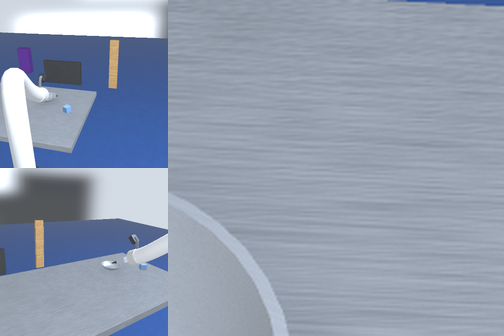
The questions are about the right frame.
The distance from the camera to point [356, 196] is 23.1 centimeters.
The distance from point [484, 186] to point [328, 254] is 5.3 centimeters.
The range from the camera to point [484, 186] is 24.0 centimeters.
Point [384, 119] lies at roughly 25.5 centimeters from the camera.
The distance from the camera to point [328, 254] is 21.6 centimeters.
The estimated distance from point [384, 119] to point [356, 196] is 3.3 centimeters.
